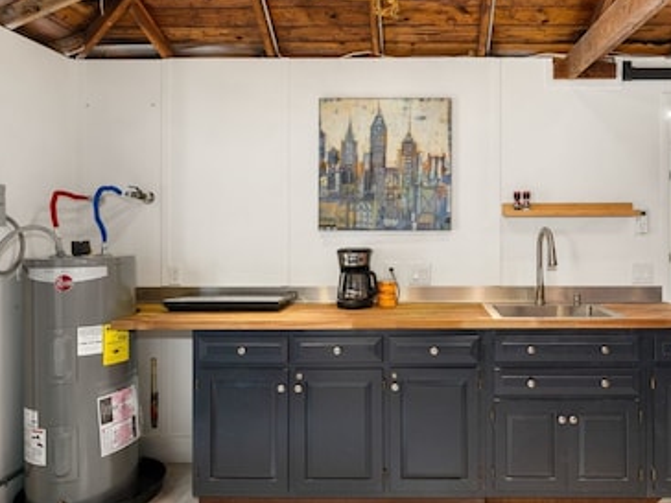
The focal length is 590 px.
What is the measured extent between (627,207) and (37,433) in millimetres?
3505

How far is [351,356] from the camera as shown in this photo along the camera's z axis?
123 inches

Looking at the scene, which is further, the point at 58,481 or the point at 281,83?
the point at 281,83

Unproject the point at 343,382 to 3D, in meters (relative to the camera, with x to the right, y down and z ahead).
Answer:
(0.06, 0.69, 3.13)

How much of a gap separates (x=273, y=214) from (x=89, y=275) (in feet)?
3.72

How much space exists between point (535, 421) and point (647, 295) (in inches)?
49.4

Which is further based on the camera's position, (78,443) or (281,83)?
(281,83)

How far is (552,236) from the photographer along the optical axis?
3.54m

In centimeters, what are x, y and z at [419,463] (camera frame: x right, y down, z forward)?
(45, 112, 307)

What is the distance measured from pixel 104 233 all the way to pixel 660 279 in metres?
3.49

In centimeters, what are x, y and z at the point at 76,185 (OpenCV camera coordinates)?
(-161, -43, 403)

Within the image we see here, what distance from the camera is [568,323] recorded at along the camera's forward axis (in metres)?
2.91

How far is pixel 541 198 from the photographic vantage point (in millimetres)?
3613

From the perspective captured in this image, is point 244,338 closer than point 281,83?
Yes

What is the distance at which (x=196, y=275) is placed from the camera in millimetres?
3959

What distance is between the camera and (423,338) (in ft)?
10.1

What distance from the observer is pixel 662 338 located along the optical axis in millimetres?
2856

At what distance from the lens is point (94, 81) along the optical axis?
4029 millimetres

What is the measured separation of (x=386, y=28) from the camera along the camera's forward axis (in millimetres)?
3616

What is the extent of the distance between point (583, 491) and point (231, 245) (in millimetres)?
2549

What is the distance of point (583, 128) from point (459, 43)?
966 millimetres
